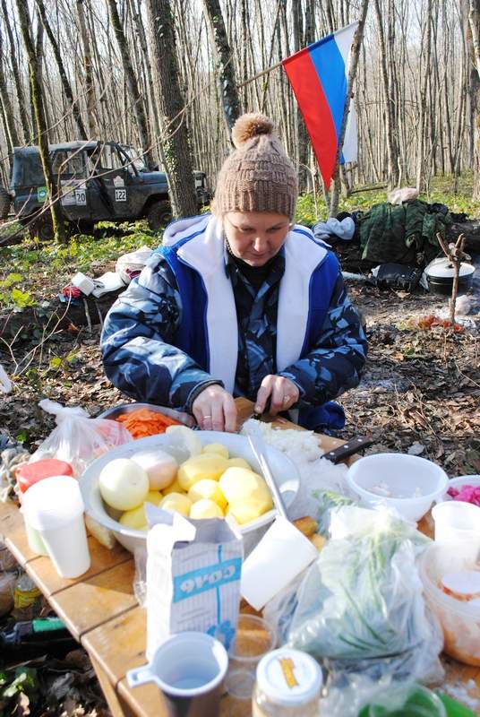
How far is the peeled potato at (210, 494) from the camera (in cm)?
119.9
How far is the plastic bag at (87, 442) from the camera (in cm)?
146.9
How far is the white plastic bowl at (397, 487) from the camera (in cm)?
140.6
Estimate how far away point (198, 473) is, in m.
1.276
